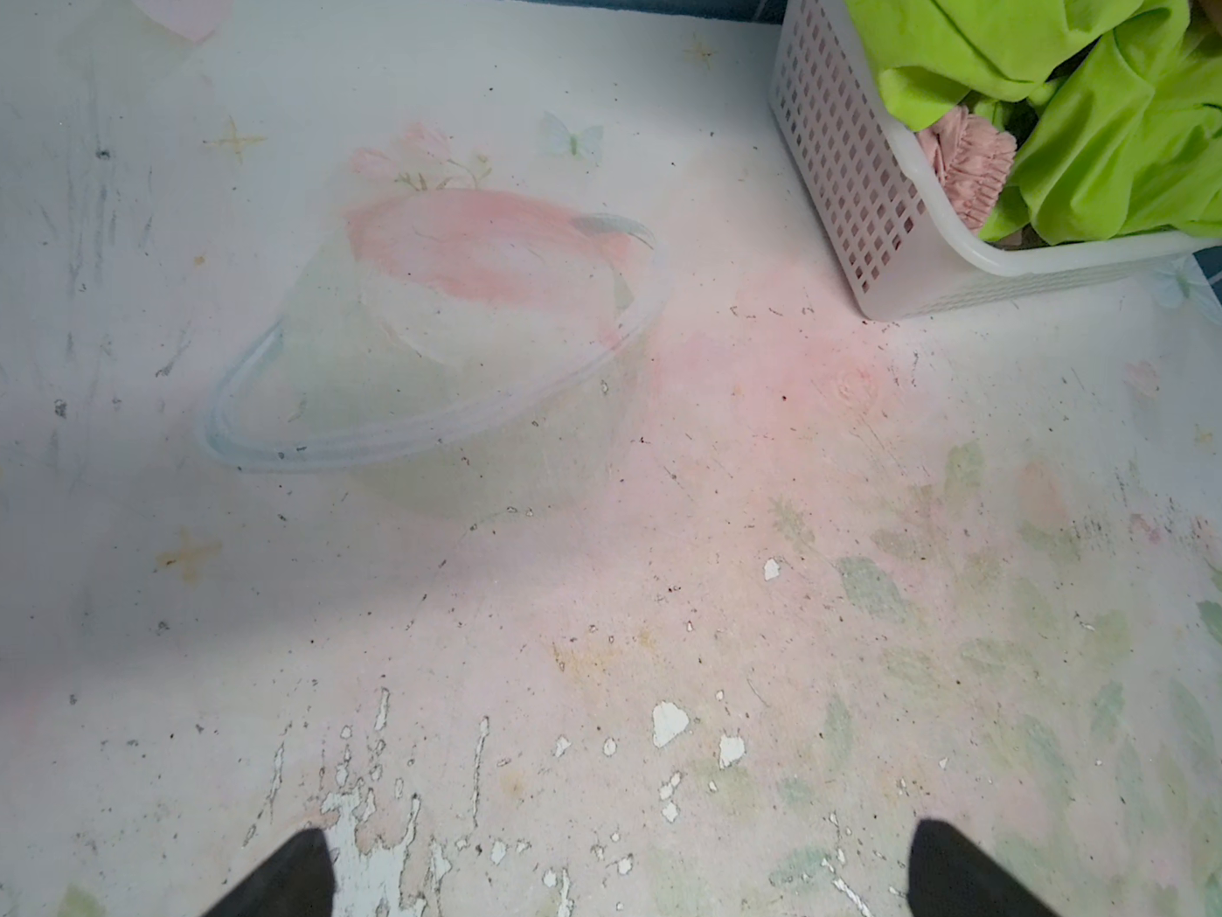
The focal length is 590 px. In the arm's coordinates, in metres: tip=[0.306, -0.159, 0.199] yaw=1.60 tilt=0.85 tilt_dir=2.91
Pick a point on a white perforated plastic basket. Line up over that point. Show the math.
White perforated plastic basket: pixel (917, 262)
Spot straight below the gripper: (490, 779)
Gap right in the image ≈ 0.221 m
Gap up in the image ≈ 0.260 m
Image right, in the arm's axes = (cos(yaw), sin(yaw)) = (cos(1.60), sin(1.60)) = (-0.029, 1.000)
Image up, in the arm's axes = (-sin(yaw), cos(yaw)) = (-1.000, -0.029)
Move = gap right * image right + gap up * image up = 0.221 * (-0.029, 1.000) + 0.260 * (-1.000, -0.029) = (-0.266, 0.213) m
Goal = tip + move = (0.306, -0.159) + (-0.266, 0.213) = (0.040, 0.054) m
Length of the move = sqrt((-0.266)^2 + 0.213^2) = 0.341 m
Lined up to begin with (within 0.02 m)? 0.341 >= 0.02, so no
